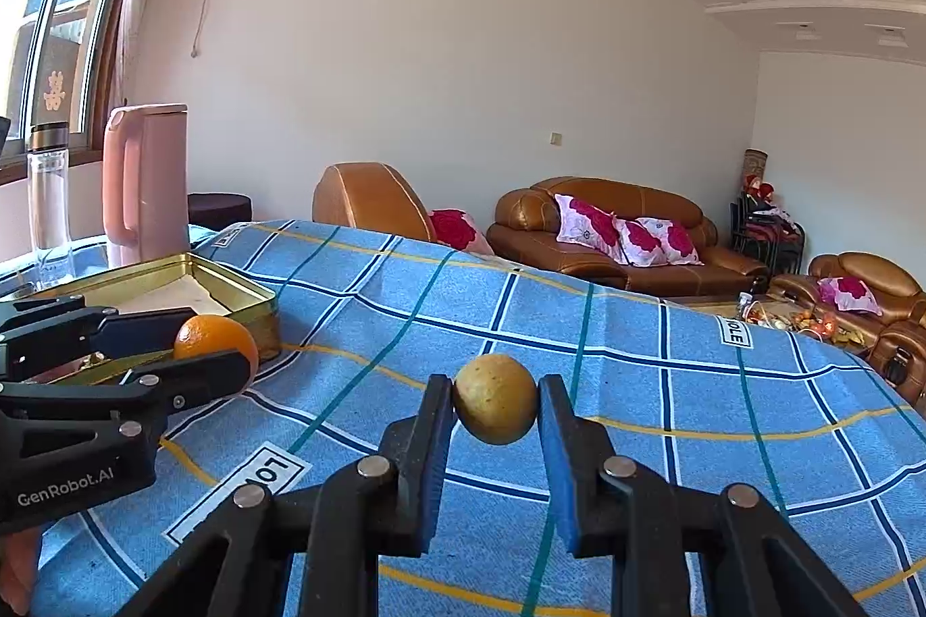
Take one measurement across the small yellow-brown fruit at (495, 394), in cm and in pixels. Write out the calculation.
Actual size: about 2.6 cm
Edge pixels: (495, 353), (495, 445)
Size in the image = 445 - 353 = 92 px
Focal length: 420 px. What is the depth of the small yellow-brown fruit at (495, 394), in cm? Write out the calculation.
Distance = focal length * actual size / size in the image = 420 * 2.6 / 92 = 11.9 cm
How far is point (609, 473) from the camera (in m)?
0.073
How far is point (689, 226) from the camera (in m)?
3.192
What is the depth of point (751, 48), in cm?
341.1
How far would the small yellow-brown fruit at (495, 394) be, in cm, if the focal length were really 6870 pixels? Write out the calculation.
Distance = focal length * actual size / size in the image = 6870 * 2.6 / 92 = 194.2 cm
